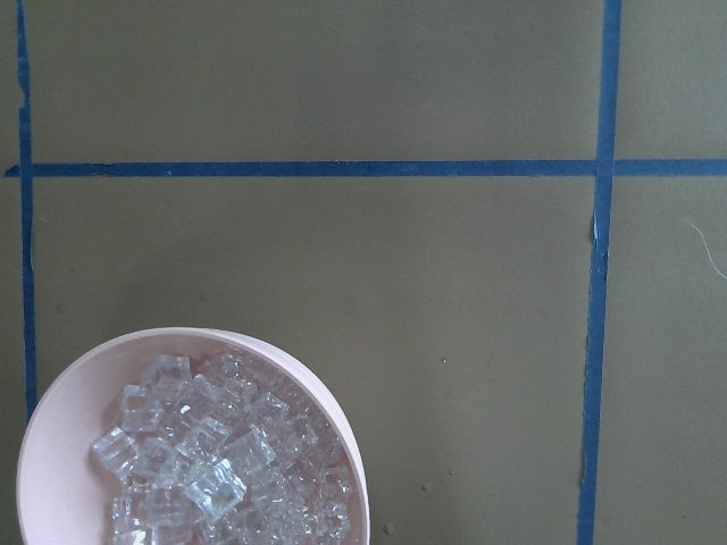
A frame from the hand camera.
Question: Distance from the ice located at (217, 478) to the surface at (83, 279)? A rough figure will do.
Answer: About 185 millimetres, straight-line.

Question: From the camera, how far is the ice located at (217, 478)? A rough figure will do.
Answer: Estimated at 308 millimetres.

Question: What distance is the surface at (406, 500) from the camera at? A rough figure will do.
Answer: I'd say 363 millimetres.

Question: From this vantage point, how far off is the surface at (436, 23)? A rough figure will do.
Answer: I'd estimate 337 millimetres.

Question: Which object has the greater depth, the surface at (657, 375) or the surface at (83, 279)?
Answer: The surface at (83, 279), by depth.

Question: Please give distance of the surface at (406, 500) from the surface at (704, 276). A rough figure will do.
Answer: My estimate is 243 millimetres.

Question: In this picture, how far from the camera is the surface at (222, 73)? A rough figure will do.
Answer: Roughly 360 millimetres.

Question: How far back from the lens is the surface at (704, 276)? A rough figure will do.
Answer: About 325 millimetres from the camera.

